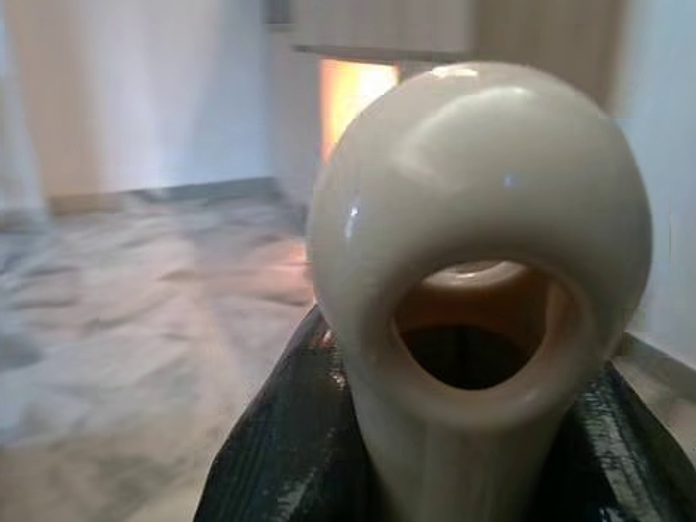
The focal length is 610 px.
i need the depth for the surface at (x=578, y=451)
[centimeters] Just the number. 6.4
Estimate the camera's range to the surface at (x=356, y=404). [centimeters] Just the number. 6.0
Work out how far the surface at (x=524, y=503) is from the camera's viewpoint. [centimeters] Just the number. 6.5
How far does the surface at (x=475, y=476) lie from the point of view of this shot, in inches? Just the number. 2.3
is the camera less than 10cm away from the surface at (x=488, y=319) Yes
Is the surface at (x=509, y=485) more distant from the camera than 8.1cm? No
